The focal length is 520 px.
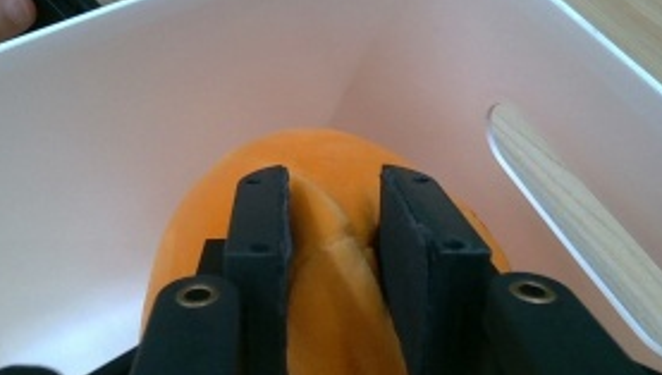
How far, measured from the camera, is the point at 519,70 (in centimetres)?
14.4

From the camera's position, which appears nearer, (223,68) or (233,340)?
(233,340)

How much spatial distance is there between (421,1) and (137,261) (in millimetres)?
153

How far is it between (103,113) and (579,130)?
13.5cm

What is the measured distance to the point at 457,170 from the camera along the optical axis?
185mm

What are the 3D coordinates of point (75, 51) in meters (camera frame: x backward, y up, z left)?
(-0.136, 0.038, 0.071)

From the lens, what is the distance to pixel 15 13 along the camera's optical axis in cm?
24.1

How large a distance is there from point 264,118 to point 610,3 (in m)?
0.259

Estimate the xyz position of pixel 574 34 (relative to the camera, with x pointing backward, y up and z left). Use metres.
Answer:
(-0.124, 0.035, -0.056)

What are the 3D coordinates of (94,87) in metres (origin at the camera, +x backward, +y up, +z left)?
(-0.147, 0.030, 0.070)

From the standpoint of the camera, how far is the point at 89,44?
0.448 feet

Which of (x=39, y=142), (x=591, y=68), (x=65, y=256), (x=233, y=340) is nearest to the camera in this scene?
(x=233, y=340)

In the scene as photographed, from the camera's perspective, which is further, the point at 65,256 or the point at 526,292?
the point at 65,256

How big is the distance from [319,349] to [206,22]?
0.335ft

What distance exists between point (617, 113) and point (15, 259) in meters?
0.199

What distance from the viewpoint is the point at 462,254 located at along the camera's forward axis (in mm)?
76

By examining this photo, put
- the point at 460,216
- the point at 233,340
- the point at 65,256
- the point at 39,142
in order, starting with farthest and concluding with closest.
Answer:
the point at 65,256, the point at 39,142, the point at 460,216, the point at 233,340

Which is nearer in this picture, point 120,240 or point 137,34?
point 137,34

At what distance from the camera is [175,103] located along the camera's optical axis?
0.165m

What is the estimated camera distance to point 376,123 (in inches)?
7.97

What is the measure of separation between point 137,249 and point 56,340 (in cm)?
6.1

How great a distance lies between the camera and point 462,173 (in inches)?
7.21

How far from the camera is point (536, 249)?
0.545 feet
